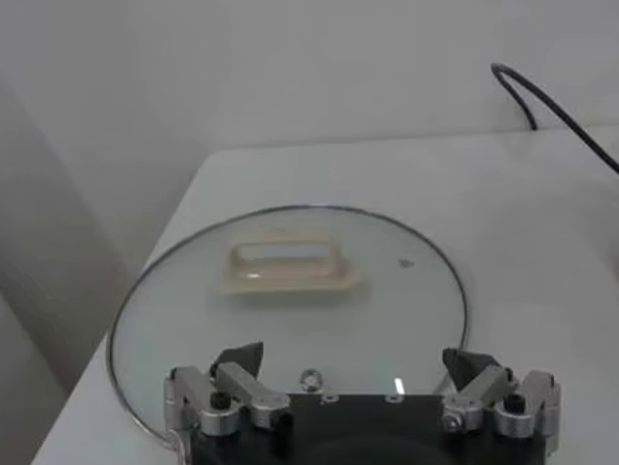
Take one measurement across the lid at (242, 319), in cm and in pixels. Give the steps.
True size ≈ 28.0 cm
Edge pixels: (109, 344), (460, 280)
Size in pixels = √((460 - 109)² + (344 - 280)²) = 357 px
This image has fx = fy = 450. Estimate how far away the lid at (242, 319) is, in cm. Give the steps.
Depth = focal length × true size / size in pixels = 450 × 28.0 / 357 = 35.3 cm
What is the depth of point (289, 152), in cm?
60.7
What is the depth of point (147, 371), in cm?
31.5
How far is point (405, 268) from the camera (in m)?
0.383
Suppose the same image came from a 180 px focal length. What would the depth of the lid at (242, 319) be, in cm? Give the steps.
Depth = focal length × true size / size in pixels = 180 × 28.0 / 357 = 14.1 cm
